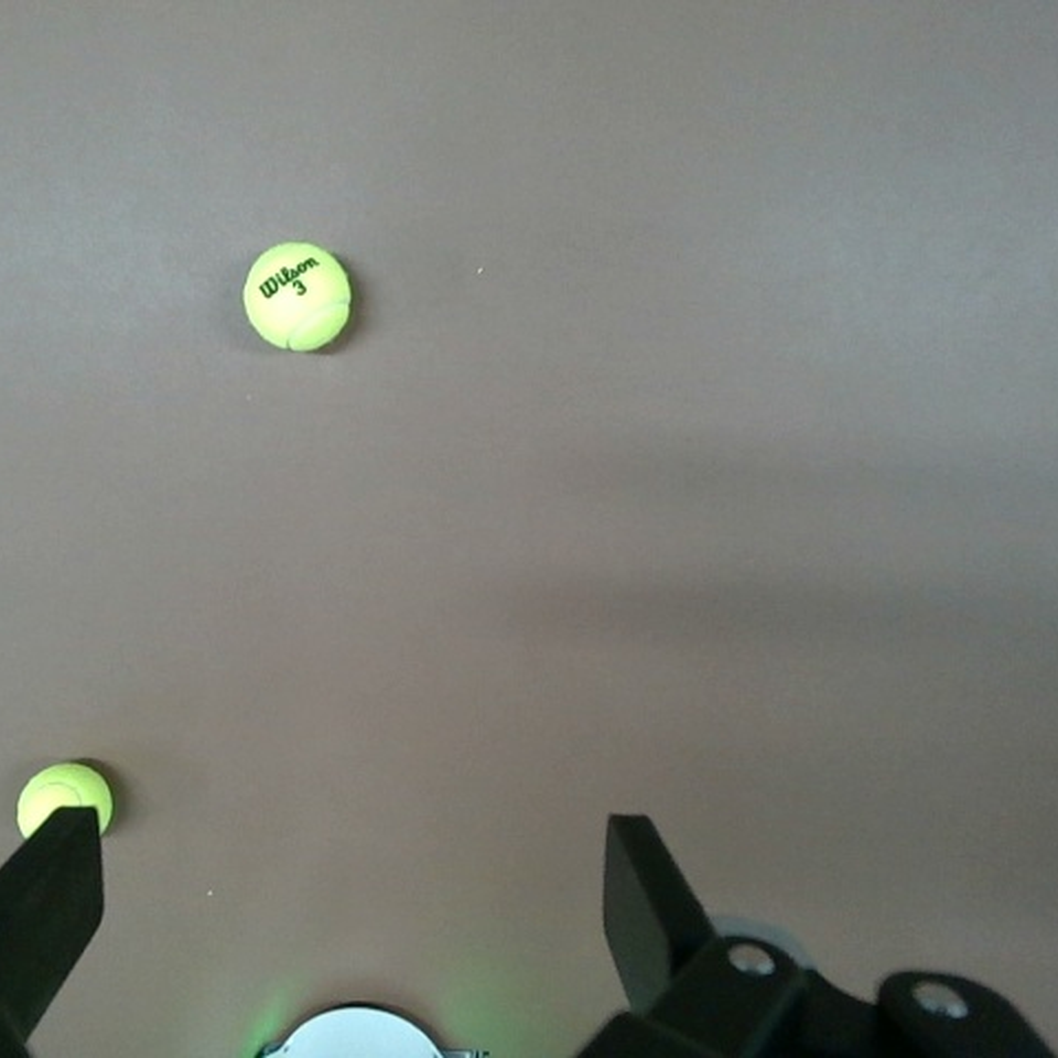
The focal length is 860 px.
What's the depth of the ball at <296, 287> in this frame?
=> I'd estimate 52.9 centimetres.
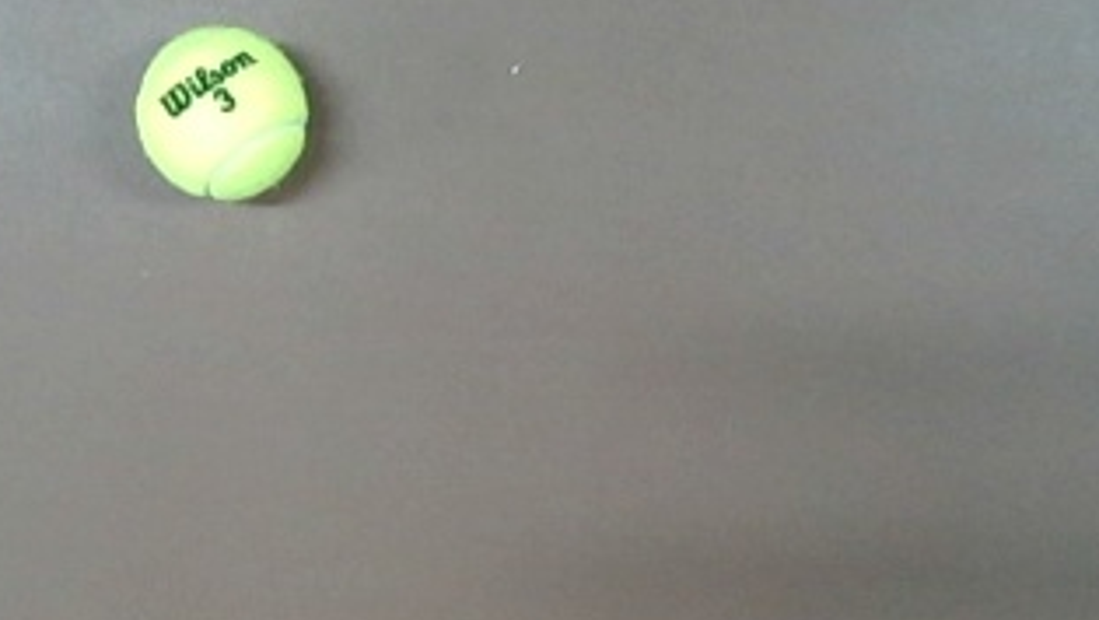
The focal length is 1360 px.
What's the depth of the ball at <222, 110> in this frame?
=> I'd estimate 52.4 centimetres.
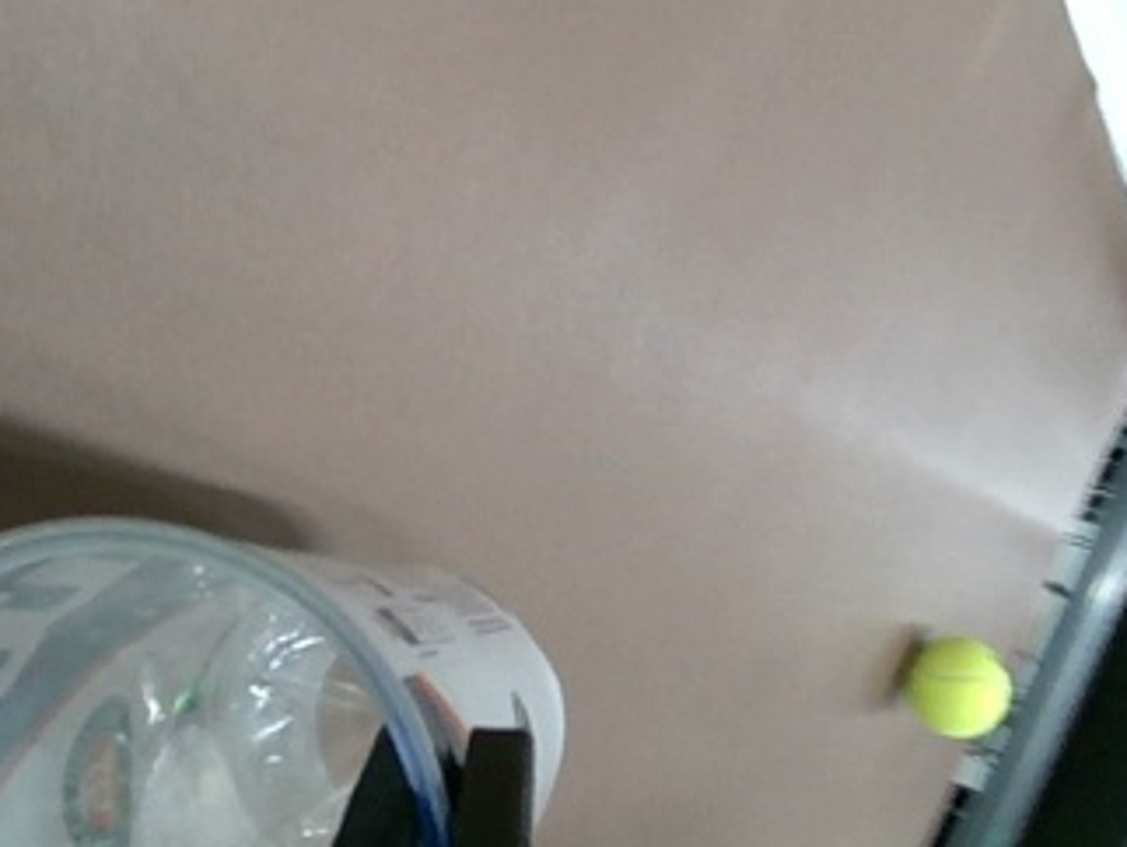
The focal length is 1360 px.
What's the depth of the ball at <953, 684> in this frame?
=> I'd estimate 90.5 centimetres.
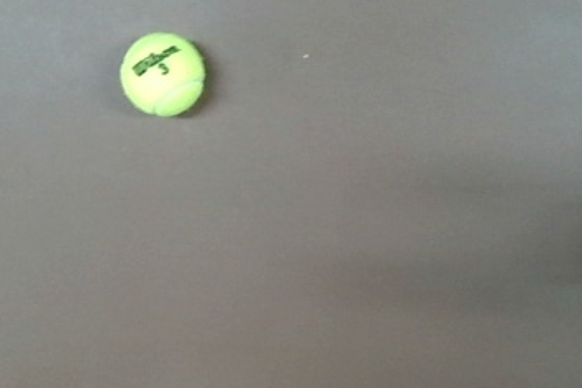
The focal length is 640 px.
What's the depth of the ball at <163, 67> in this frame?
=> I'd estimate 50.5 centimetres.
